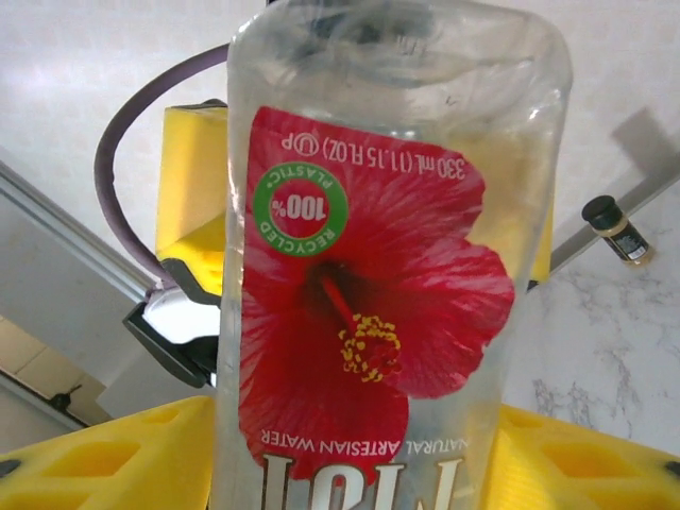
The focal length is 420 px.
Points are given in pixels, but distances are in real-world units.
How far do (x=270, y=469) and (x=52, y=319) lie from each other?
1071mm

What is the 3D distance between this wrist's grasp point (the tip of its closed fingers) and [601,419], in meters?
0.472

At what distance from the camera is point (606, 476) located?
0.067m

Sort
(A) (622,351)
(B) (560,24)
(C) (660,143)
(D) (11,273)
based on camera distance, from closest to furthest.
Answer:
(A) (622,351) < (B) (560,24) < (C) (660,143) < (D) (11,273)

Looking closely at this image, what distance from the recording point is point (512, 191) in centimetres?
7.0

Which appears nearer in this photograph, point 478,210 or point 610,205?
point 478,210

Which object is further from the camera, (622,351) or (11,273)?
(11,273)

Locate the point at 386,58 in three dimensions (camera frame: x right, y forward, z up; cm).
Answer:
(0.8, 7.0, 3.4)

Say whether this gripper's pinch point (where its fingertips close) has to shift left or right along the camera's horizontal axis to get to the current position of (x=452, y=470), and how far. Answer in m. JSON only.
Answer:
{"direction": "right", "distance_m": 0.019}

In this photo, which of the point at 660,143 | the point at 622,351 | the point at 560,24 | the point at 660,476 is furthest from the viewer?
the point at 660,143

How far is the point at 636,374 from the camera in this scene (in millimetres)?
451

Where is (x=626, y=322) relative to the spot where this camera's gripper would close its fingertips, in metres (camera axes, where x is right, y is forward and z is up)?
(0.349, 0.412, -0.042)

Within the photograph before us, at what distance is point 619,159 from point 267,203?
0.770 m

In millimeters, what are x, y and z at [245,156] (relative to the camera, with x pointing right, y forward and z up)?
(-15, 65, 16)

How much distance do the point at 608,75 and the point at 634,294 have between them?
332 mm

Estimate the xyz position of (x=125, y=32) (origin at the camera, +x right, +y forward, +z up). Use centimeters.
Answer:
(-31.0, 60.1, 32.8)

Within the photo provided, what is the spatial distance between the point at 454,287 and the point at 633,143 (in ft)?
2.496

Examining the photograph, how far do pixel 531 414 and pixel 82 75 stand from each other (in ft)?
2.585

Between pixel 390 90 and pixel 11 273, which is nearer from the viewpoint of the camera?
pixel 390 90

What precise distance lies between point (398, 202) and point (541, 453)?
0.153 ft

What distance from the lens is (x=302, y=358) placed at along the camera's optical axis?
7.3 centimetres

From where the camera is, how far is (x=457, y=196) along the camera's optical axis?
0.223 feet

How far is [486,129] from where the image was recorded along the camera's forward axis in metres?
0.069

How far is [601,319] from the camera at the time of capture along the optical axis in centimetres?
53.5

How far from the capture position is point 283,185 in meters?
0.066

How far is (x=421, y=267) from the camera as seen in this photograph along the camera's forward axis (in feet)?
0.222

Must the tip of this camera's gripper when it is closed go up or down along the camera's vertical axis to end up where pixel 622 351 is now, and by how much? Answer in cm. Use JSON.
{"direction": "down", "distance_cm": 7.2}
